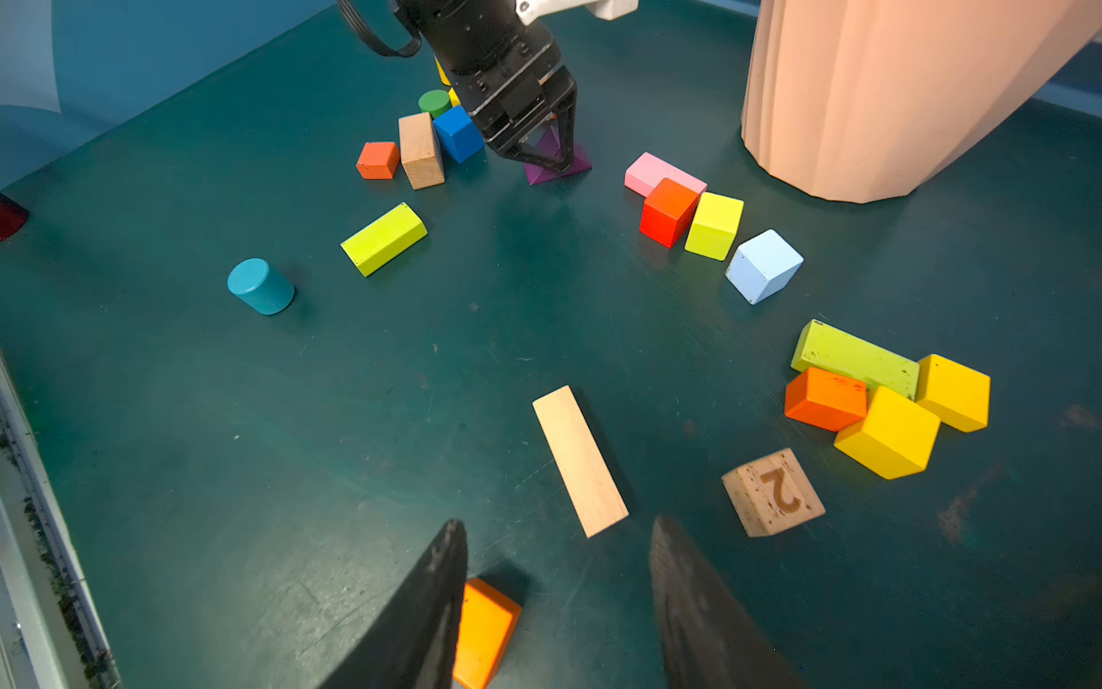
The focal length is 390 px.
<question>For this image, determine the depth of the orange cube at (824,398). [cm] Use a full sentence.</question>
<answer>Looking through the camera, the orange cube at (824,398) is about 21.3 cm away.</answer>
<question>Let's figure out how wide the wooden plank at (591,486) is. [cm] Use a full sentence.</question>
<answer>A gripper closing on the wooden plank at (591,486) needs an opening of about 2.5 cm.</answer>
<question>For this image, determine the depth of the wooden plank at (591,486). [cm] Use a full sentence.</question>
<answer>From the viewpoint of this photo, the wooden plank at (591,486) is 21.3 cm away.</answer>
